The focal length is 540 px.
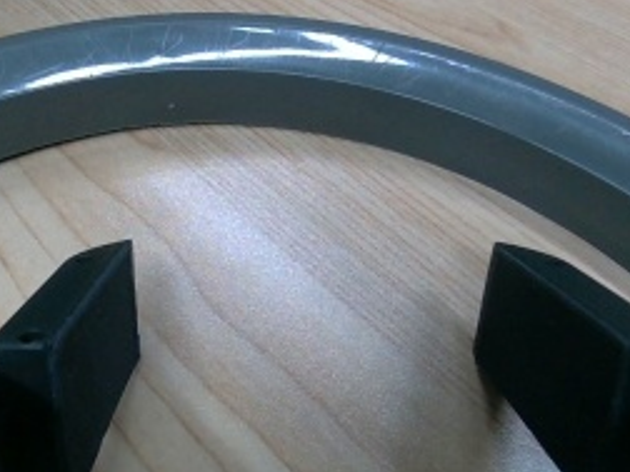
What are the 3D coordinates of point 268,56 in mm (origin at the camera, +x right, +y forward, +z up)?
(-10, 119, 39)

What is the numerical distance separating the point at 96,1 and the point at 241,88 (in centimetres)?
6.6

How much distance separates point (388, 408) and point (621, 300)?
0.044m

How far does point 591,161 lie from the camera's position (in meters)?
0.117

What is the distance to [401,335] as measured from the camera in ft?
0.359

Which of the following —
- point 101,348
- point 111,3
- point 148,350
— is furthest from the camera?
point 111,3

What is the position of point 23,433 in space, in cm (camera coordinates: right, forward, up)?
(-3.5, 6.1, -2.4)

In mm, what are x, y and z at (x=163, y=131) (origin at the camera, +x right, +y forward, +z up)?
(-37, 131, 26)

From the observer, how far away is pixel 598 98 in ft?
0.488

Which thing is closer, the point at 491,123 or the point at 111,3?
the point at 491,123

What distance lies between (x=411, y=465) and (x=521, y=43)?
11.8 centimetres

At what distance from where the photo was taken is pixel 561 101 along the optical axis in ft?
0.387

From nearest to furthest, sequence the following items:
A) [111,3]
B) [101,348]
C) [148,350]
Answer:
[101,348] < [148,350] < [111,3]

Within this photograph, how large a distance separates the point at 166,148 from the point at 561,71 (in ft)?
0.347

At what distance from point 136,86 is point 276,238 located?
4.7cm

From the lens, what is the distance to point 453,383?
0.346 feet

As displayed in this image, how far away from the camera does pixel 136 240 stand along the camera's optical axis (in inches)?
4.52

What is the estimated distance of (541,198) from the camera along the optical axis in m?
0.126

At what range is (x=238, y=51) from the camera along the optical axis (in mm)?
120

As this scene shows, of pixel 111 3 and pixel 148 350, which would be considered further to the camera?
pixel 111 3

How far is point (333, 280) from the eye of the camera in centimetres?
11.4

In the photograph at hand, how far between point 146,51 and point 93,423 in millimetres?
82
